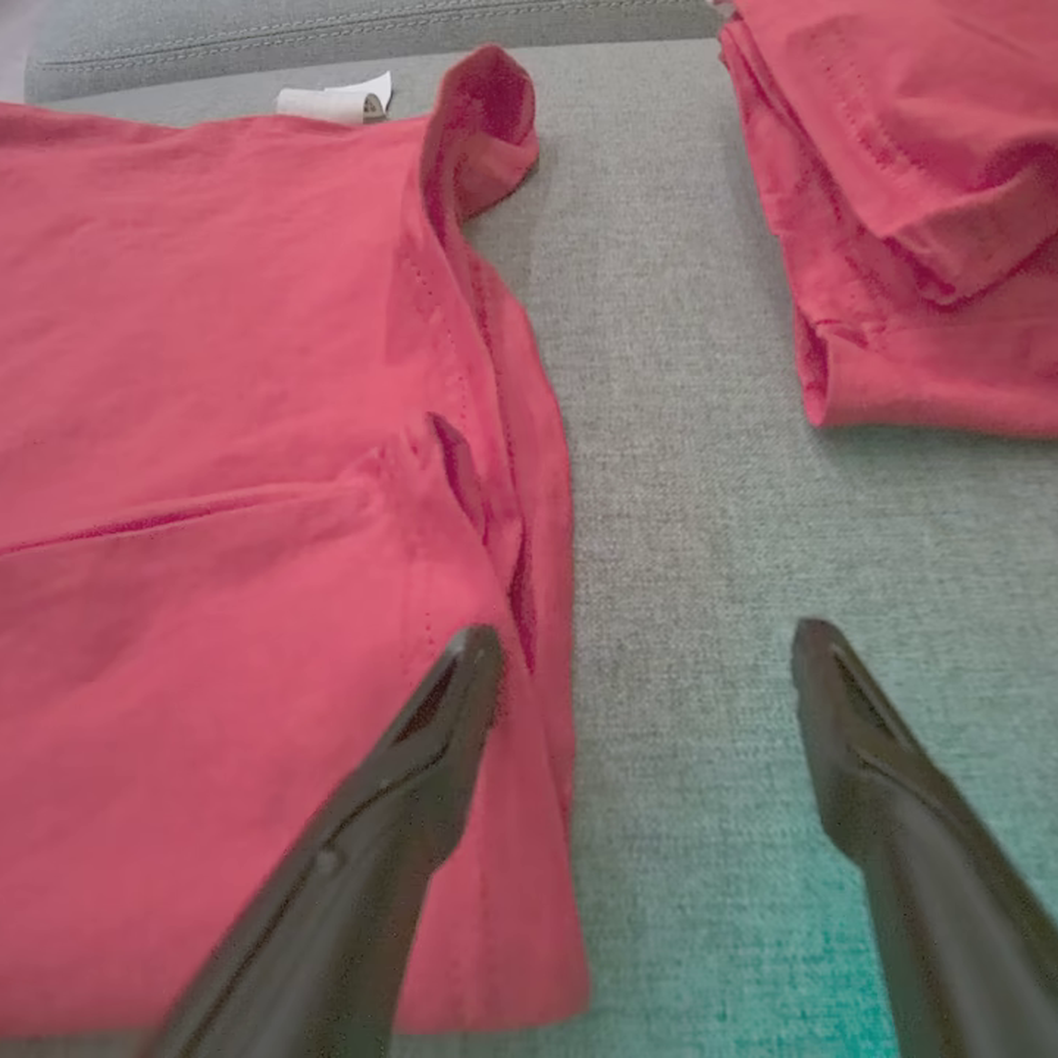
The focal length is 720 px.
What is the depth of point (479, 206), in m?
0.192
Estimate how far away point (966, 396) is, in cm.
13.9
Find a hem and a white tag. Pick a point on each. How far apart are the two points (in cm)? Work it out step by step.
Hem: at (1045, 409), depth ≈ 14.3 cm
White tag: at (334, 100), depth ≈ 21.6 cm
Difference across the image ≈ 20.6 cm
Depth difference = 21.6 − 14.3 = 7.3 cm
Total distance = √(difference across the image² + depth difference²) = √(20.6² + 7.3²) = 21.9 cm
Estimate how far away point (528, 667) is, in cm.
11.8
